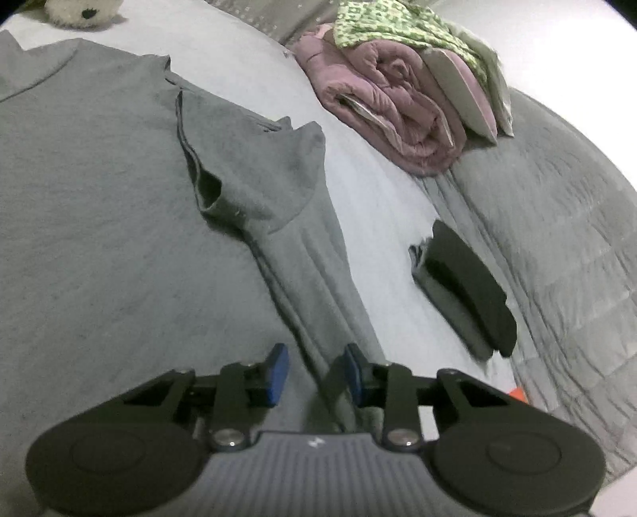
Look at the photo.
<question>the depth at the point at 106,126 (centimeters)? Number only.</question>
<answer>14.3</answer>
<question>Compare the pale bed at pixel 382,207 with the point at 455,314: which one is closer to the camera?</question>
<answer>point at 455,314</answer>
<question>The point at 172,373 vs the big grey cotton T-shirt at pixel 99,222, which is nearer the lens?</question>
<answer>point at 172,373</answer>
